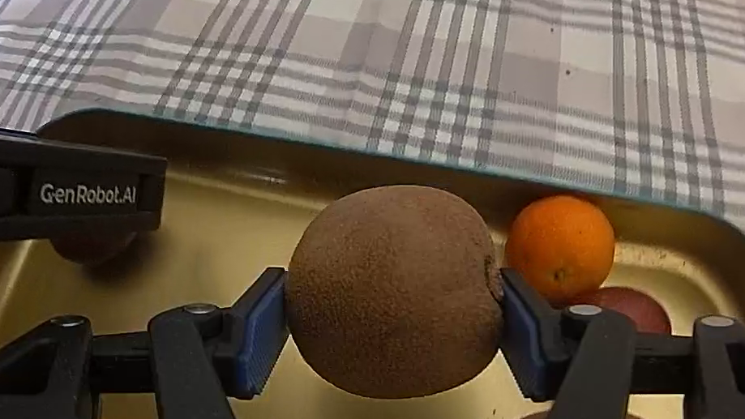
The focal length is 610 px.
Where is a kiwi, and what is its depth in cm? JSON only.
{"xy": [393, 293], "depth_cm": 11.4}
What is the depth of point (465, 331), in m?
0.11
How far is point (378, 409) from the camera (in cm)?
19.4
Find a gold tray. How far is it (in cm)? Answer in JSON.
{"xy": [240, 194], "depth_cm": 24.0}
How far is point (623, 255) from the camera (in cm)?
21.9
